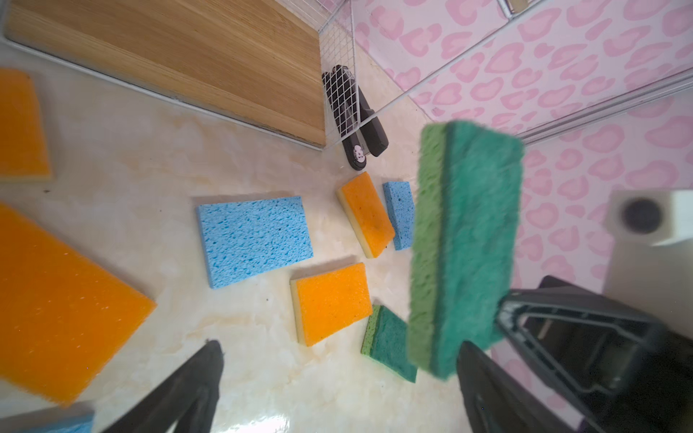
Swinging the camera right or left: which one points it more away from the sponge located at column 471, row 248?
Left
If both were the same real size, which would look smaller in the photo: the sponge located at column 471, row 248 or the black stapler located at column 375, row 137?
The black stapler
